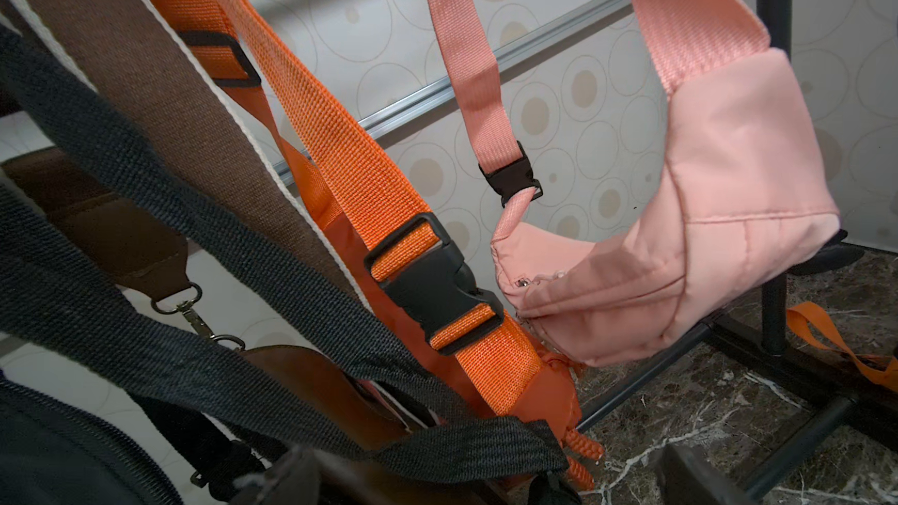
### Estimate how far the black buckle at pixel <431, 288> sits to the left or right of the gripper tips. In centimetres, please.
2.6 cm to the left

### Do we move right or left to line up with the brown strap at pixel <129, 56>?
left

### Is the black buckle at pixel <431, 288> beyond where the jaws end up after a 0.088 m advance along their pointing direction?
no

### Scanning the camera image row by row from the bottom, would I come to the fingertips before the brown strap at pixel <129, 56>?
yes

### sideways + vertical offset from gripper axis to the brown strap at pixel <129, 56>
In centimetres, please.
12.1 cm to the left; 9.5 cm up

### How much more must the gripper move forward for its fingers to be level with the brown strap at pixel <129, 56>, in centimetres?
about 7.1 cm

